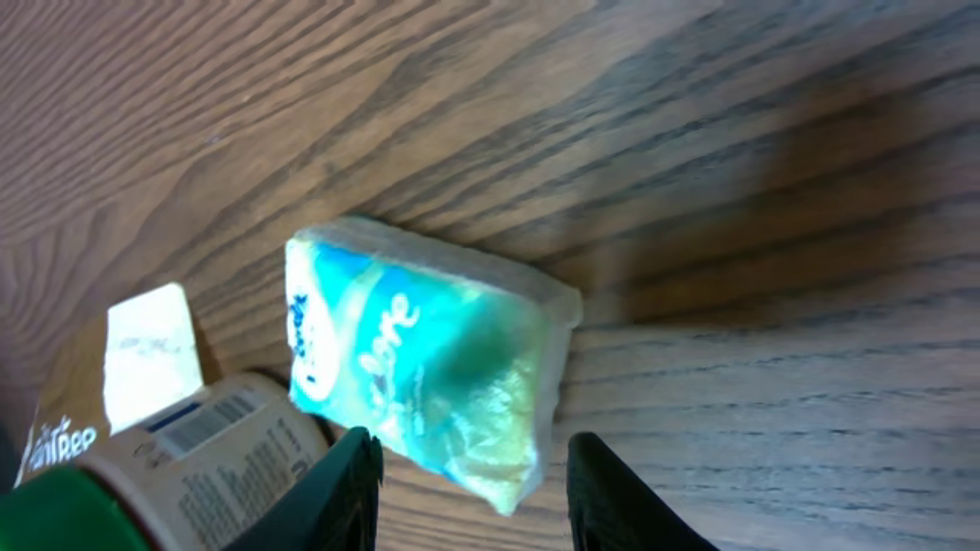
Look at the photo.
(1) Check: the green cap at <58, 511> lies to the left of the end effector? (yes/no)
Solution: yes
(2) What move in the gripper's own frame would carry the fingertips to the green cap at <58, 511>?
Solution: left 0.108 m, down 0.035 m and forward 0.015 m
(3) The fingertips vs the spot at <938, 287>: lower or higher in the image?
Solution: lower
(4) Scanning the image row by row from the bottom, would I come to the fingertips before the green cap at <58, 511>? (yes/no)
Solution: no
